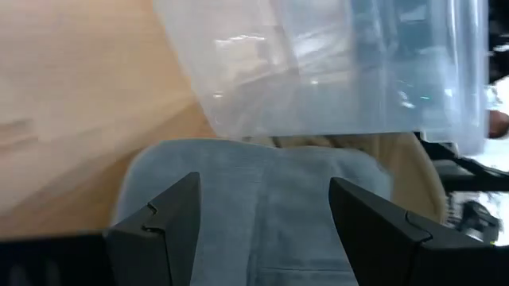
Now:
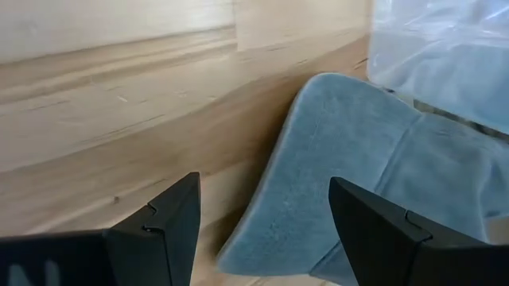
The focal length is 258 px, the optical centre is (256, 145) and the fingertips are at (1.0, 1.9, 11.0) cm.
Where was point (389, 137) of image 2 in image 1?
[249, 176]
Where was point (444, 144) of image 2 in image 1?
[300, 165]
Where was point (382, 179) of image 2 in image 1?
[257, 214]
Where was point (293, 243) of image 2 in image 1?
out of view
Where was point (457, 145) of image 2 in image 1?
[310, 162]
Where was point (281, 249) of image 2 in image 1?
out of view
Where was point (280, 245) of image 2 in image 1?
out of view
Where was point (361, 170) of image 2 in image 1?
[229, 212]
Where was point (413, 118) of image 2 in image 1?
[273, 154]
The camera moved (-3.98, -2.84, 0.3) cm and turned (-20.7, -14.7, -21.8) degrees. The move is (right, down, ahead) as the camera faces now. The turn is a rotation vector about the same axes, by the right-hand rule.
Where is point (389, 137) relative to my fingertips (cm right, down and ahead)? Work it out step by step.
Same point in image 1: (249, 176)
Lens distortion: small
Without the rotation = (249, 176) rotated by (20.7, 14.7, 21.8) degrees = (323, 91)
Shift in x = 323 - 389 = -66 px
Pixels from centre = 323 - 256 = 67 px
Depth = (focal length * move right - pixels from centre * move ahead) / shift = (258 * (-3.98) - 67 * 0.3) / (-66) = (-1026.84 - 20.1) / (-66) = -1046.94 / (-66) = 15.9 cm
Right of the camera = (x - centre x) * depth / focal length = (389 - 256) * 15.9 / 258 = 8.2 cm
Down from the camera = (y - centre y) * depth / focal length = (137 - 145) * 15.9 / 258 = -0.5 cm
From the fingertips = (right, down, depth) - fingertips = (8.2, -0.5, 15.9) - (1.0, 1.9, 11.0) = (7.2, -2.4, 4.9) cm
Would the fingertips close on that exact spot? no
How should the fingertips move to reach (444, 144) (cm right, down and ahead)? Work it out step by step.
Same point in image 1: (300, 165)
Lens distortion: small
Without the rotation = (300, 165) rotated by (20.7, 14.7, 21.8) degrees = (381, 100)
Shift in x = 381 - 444 = -63 px
Pixels from centre = 381 - 256 = 125 px
Depth = (focal length * move right - pixels from centre * move ahead) / shift = (258 * (-3.98) - 125 * 0.3) / (-63) = (-1026.84 - 37.5) / (-63) = -1064.34 / (-63) = 16.9 cm
Right of the camera ~ 12.5 cm
Down from the camera ~ -0.1 cm
From the fingertips = (right, down, depth) - fingertips = (12.5, -0.1, 16.9) - (1.0, 1.9, 11.0) = (11.5, -2.0, 5.9) cm
Would the fingertips close on that exact spot? no
